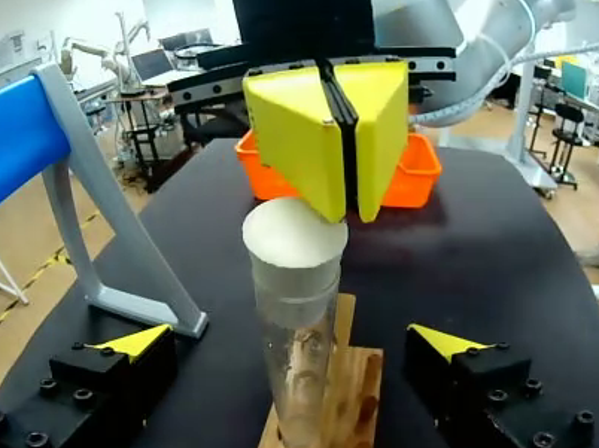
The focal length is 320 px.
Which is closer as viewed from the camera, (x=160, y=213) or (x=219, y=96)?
(x=219, y=96)

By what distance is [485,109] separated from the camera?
3.42 metres

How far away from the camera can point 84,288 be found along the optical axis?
303mm

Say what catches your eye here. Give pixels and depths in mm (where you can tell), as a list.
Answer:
- wooden rack (322, 447): 136 mm
- test tube (292, 326)

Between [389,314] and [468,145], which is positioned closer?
[389,314]

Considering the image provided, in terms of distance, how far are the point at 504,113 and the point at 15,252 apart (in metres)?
5.32

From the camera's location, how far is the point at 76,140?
0.585 feet

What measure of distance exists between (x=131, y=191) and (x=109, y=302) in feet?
7.13

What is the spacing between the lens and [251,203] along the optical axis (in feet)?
1.58

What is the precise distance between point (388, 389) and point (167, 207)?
0.42m

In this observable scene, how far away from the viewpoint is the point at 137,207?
197.6 cm

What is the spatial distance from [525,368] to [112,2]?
21.546 ft

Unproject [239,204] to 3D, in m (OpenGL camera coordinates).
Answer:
(-0.093, 0.030, -0.481)

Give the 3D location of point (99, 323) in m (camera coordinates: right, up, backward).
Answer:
(-0.229, -0.117, -0.299)

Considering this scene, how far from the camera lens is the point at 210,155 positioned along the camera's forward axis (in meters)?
0.64

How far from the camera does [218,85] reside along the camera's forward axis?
0.448ft

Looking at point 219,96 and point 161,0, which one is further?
point 161,0

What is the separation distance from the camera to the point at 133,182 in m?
2.31
